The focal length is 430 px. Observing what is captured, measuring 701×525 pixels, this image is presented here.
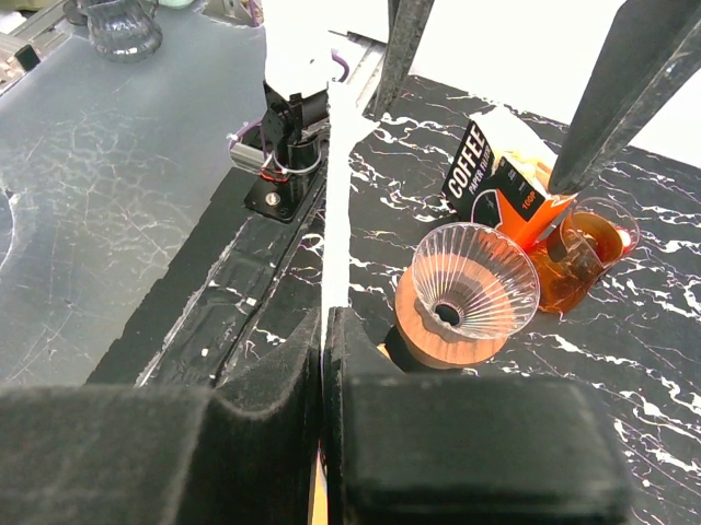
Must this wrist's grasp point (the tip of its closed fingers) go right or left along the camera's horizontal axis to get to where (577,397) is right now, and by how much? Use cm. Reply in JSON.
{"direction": "right", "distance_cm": 2.5}

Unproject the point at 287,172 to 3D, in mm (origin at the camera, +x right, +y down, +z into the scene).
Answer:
(-85, -125, 572)

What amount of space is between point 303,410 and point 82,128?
687mm

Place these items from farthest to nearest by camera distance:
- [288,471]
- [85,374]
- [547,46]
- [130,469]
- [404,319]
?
[547,46]
[85,374]
[404,319]
[288,471]
[130,469]

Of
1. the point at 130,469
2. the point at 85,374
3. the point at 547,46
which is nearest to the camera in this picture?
the point at 130,469

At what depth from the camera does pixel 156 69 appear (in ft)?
2.251

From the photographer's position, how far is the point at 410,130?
2.159 ft

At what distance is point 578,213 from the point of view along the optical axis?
470mm

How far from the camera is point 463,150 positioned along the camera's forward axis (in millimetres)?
527

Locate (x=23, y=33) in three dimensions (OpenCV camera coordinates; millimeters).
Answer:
(-529, -377, 689)

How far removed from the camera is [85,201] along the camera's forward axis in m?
0.553

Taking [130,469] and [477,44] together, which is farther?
[477,44]

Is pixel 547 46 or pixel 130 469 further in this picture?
pixel 547 46

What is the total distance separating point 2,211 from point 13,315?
0.154 metres

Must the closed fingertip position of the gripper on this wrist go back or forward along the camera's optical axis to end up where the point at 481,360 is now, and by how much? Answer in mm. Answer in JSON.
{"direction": "forward", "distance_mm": 188}

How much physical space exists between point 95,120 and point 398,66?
654 mm

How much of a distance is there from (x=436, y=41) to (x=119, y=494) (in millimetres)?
783

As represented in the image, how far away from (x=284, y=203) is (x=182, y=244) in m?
0.137

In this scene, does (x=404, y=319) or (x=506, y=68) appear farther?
(x=506, y=68)

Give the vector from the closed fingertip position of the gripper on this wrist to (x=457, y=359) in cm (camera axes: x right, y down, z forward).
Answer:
(9.1, 5.6, 18.7)

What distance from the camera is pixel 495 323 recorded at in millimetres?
348

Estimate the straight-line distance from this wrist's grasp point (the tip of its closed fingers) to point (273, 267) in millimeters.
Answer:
389

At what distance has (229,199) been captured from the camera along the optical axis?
569 millimetres

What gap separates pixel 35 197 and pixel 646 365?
2.580 ft

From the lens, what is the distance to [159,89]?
0.664 m

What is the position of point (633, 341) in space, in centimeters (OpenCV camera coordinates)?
(34.1, 9.1, 51.5)

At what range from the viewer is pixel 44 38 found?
2.288 ft
